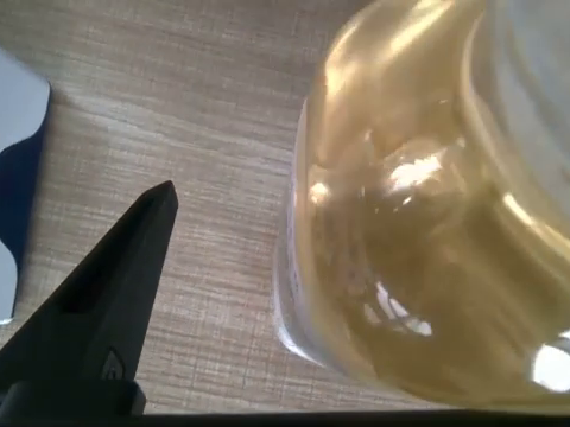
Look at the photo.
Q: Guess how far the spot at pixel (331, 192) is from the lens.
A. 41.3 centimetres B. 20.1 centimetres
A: B
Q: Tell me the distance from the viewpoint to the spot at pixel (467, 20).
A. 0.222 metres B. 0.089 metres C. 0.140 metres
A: A
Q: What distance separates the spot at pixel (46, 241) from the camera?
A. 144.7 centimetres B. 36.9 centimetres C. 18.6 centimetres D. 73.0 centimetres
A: C
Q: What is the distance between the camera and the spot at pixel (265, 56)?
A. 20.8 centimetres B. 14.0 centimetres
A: A
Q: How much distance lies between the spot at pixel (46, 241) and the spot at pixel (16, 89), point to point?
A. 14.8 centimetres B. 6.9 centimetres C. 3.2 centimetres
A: B
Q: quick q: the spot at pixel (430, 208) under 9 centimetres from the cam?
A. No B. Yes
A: A
